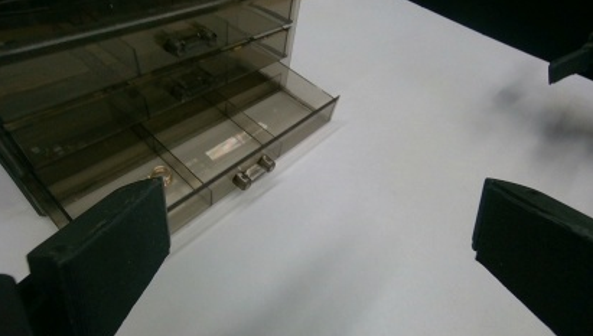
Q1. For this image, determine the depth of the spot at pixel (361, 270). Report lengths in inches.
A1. 8.4in from the camera.

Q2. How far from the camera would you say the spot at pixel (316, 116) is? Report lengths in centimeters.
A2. That's 27.4cm.

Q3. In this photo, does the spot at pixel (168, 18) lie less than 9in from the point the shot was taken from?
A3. Yes.

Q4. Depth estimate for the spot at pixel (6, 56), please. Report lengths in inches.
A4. Depth: 5.3in.

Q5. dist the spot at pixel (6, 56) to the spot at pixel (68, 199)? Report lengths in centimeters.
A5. That's roughly 10.0cm.

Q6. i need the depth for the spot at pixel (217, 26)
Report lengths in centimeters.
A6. Its depth is about 21.8cm.

